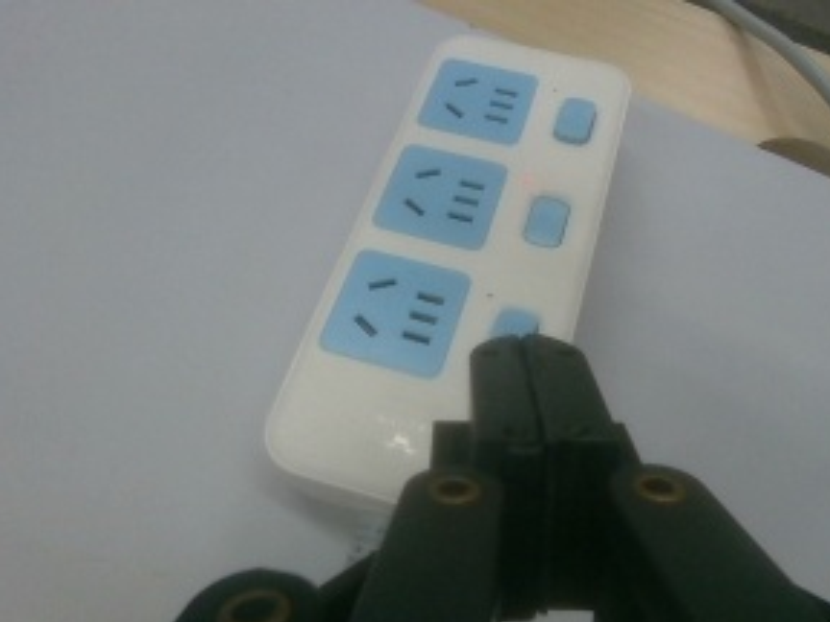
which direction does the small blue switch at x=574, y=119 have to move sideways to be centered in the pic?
left

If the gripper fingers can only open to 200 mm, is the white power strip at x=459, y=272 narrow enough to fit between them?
yes

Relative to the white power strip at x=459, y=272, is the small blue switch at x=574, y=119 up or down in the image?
up

